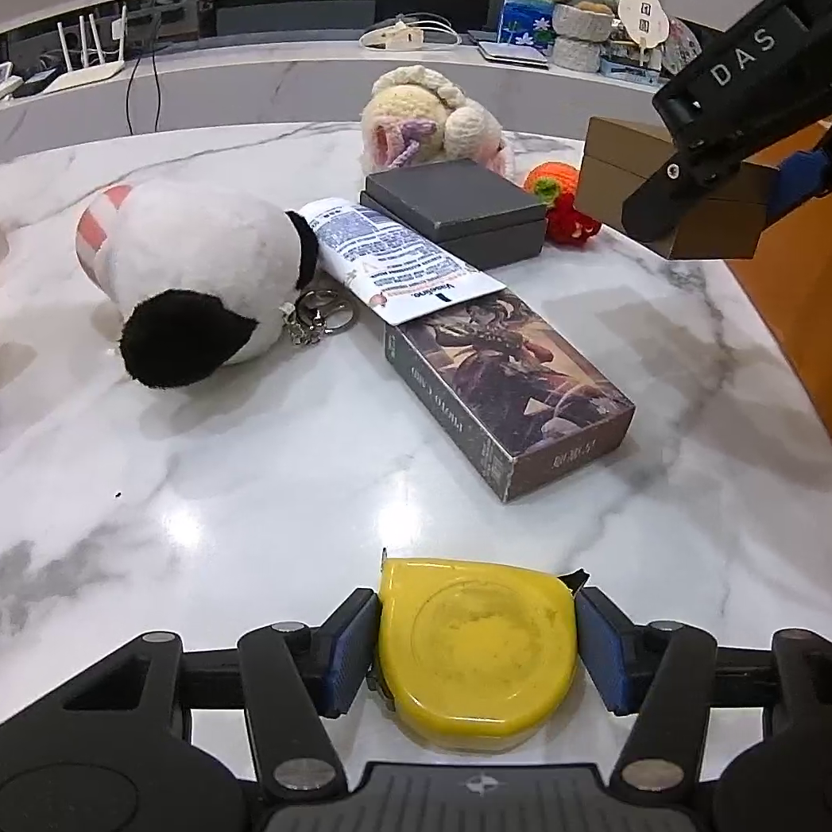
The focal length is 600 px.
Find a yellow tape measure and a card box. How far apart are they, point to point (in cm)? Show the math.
Yellow tape measure: pixel (477, 647), depth ≈ 13.2 cm
Card box: pixel (511, 398), depth ≈ 20.1 cm
Difference across the image ≈ 6.5 cm
Depth difference = 20.1 − 13.2 = 6.9 cm
Distance = √(difference across the image² + depth difference²) = √(6.5² + 6.9²) = 9.5 cm
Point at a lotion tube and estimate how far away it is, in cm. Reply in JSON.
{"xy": [392, 262], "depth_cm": 23.9}
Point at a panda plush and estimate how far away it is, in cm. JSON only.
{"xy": [193, 286], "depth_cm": 18.0}
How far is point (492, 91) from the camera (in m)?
1.12
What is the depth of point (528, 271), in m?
0.30
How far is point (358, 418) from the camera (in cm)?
21.9
